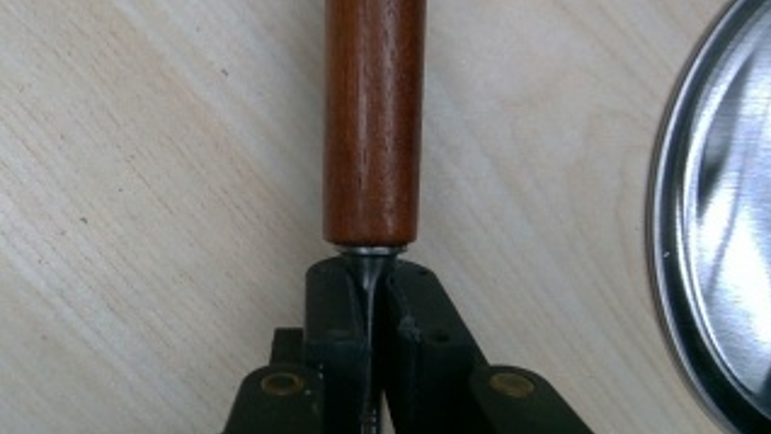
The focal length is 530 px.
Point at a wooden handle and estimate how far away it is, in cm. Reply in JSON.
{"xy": [374, 6], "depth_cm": 7.8}
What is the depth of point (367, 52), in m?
0.080
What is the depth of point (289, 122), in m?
0.115
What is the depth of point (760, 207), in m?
0.130
